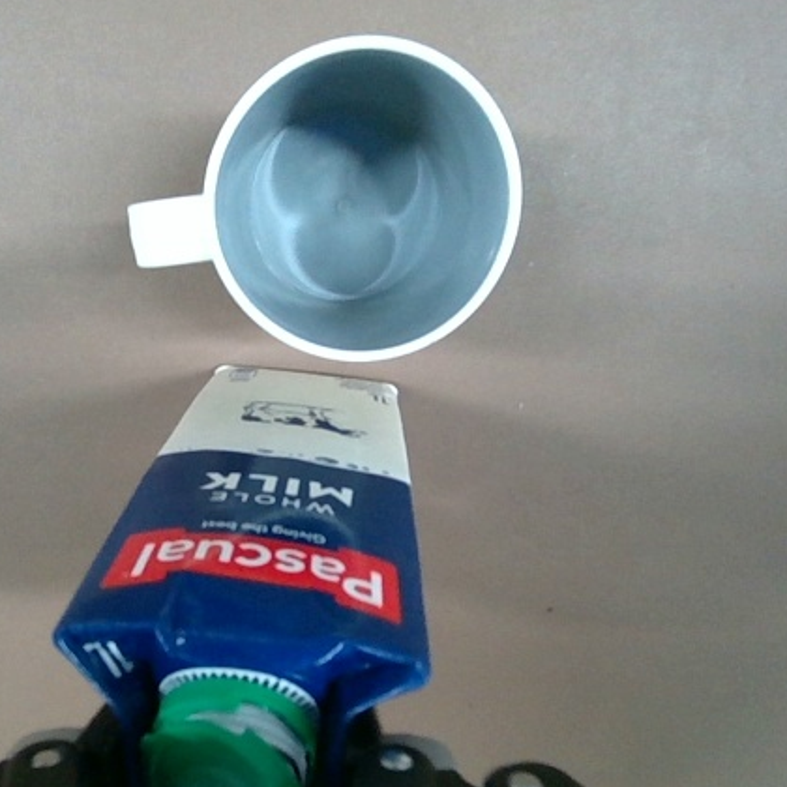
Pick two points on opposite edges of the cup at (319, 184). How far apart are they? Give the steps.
Physical span ≈ 8.0 cm
Endpoints: (238, 102), (458, 325)
Span in the image = √((458 − 238)² + (325 − 102)²) = 313 px
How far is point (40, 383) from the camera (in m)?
0.31
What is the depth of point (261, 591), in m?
0.14
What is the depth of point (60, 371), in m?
0.30
